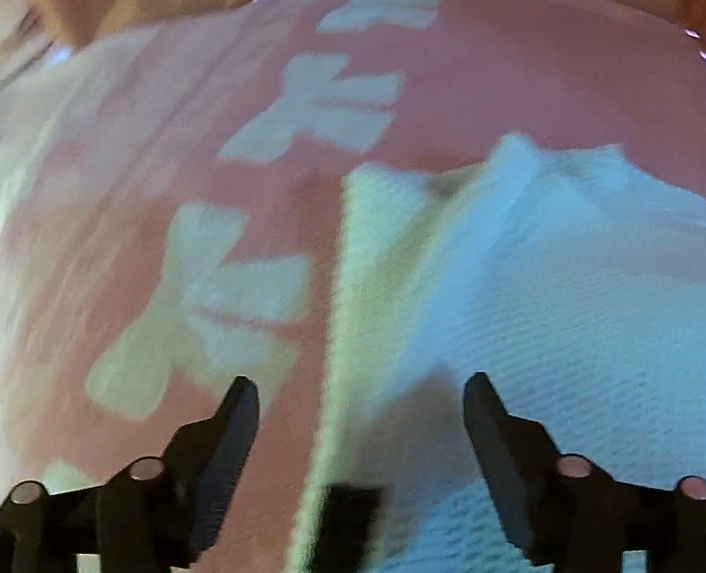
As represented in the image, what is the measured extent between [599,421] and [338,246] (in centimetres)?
13.4

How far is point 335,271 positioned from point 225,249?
56 millimetres

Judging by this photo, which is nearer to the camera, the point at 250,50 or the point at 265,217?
the point at 265,217

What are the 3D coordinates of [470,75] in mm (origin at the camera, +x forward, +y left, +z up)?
(264, -78, 140)

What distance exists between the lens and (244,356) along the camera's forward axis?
0.180 metres

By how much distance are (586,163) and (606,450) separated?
14.4cm

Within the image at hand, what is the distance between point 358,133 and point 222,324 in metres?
0.130

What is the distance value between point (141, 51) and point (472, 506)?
0.396 m

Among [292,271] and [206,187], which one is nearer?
[292,271]

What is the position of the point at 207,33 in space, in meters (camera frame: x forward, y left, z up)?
(0.314, 0.124, 0.211)

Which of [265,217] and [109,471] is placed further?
[265,217]

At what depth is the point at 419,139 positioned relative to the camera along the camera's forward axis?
23.5 cm

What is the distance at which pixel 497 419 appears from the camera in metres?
0.093

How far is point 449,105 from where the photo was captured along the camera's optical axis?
0.249m

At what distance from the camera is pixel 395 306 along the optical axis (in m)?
0.156

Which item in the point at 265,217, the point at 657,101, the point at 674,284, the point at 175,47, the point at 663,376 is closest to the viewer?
the point at 663,376

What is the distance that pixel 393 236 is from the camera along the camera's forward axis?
0.558 feet

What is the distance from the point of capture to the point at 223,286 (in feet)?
0.647

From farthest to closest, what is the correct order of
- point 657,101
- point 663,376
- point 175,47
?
point 175,47 → point 657,101 → point 663,376

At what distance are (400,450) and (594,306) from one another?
92 mm

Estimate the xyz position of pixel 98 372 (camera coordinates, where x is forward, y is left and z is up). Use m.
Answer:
(0.179, 0.118, -0.041)

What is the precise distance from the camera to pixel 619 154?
0.204 m

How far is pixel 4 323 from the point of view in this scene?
19.5 centimetres
